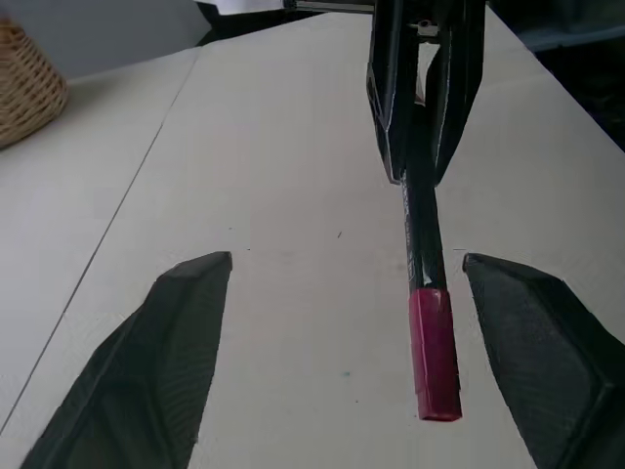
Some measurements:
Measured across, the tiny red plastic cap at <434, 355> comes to 1 cm.
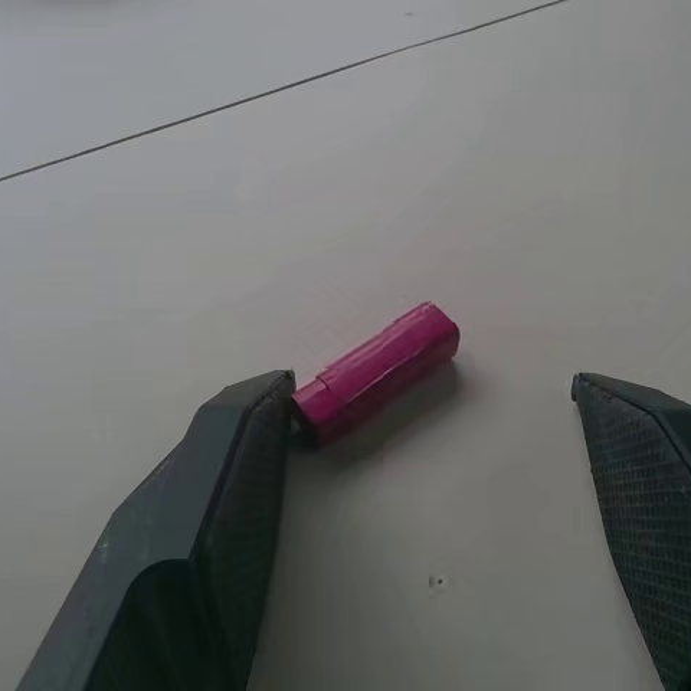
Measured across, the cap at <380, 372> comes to 1 cm.
